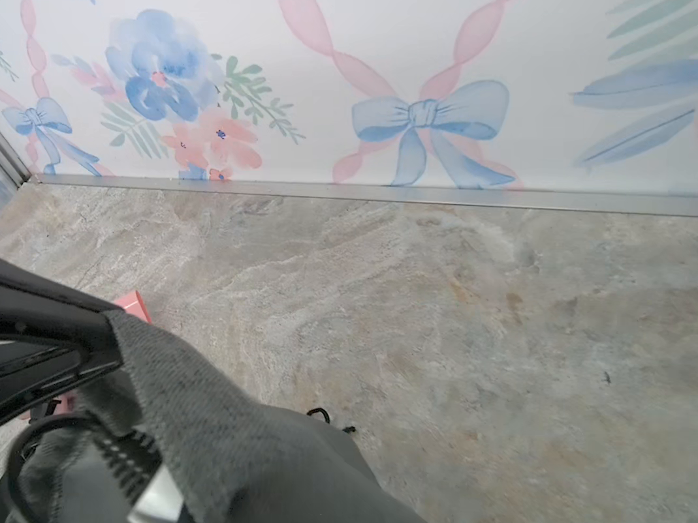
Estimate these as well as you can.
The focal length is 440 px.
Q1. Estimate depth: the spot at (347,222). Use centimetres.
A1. 53.5 cm or so.

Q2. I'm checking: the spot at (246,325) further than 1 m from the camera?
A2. no

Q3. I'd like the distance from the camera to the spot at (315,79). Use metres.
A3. 0.450 m, roughly.

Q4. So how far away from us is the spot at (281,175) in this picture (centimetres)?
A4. I'd estimate 55.0 cm.

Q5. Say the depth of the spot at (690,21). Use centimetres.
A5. Looks like 38.1 cm.

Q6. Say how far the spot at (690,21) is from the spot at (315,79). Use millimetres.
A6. That's roughly 269 mm.

